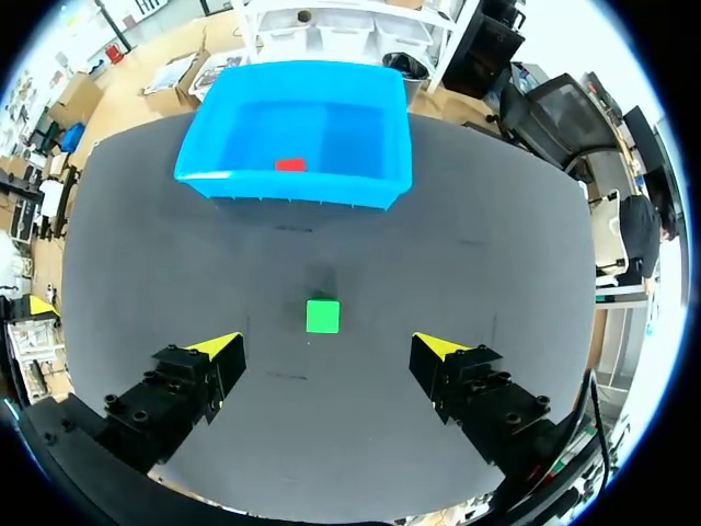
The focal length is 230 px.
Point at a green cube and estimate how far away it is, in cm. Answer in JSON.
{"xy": [322, 311], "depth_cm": 20.2}
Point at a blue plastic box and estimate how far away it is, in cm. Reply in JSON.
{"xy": [332, 117], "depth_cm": 25.9}
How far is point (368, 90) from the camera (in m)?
0.235
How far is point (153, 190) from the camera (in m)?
0.244
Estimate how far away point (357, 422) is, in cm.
21.4
